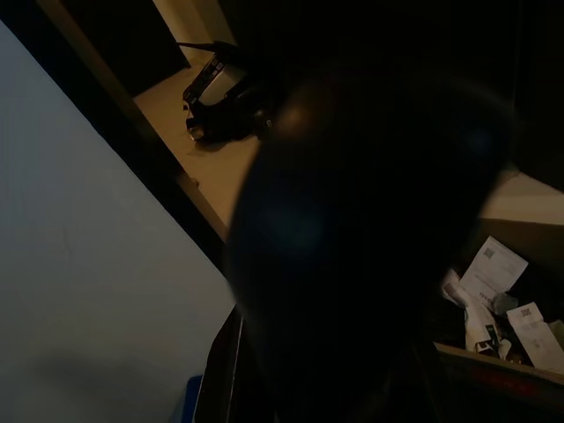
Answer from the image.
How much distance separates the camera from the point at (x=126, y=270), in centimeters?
The depth is 46.1 cm.
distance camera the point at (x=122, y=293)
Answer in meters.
Roughly 0.473 m.
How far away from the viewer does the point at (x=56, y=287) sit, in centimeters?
Around 43.0 cm.
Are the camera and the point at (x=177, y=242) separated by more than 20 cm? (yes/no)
yes
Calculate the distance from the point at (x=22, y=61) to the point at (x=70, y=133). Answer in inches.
Around 2.8 in.
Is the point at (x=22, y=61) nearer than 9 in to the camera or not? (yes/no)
no
